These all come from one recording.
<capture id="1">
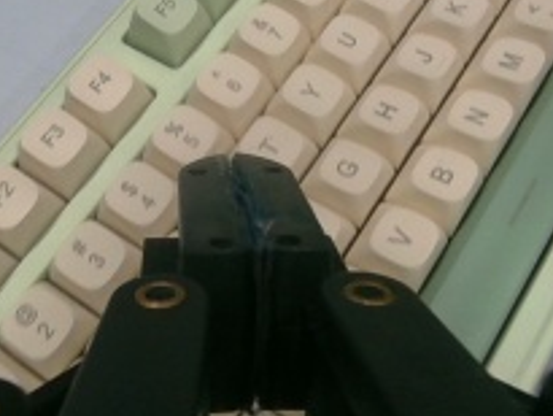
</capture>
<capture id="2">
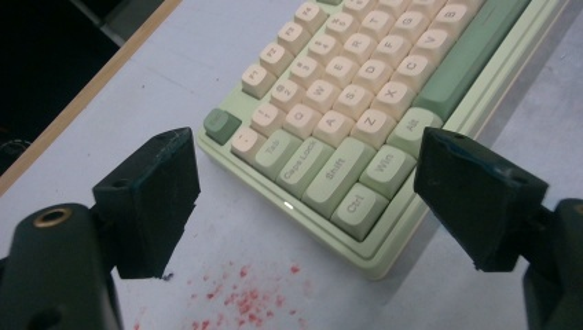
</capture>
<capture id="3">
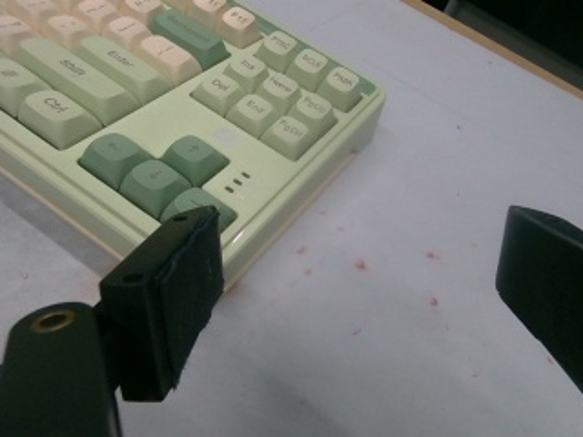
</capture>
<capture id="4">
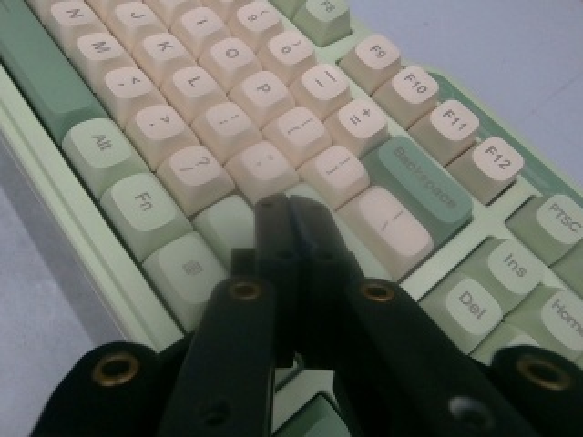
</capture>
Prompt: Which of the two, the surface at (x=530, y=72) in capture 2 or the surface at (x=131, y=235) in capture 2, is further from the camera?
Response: the surface at (x=530, y=72) in capture 2

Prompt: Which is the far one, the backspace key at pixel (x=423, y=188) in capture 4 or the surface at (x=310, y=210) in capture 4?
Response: the backspace key at pixel (x=423, y=188) in capture 4

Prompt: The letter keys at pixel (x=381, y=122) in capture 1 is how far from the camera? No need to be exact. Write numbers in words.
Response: fifteen centimetres

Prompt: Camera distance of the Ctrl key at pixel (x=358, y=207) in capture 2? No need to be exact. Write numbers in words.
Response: thirteen centimetres

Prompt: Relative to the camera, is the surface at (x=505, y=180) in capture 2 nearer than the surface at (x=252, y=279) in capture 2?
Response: yes

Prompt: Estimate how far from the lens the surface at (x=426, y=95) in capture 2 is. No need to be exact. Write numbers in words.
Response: fourteen centimetres

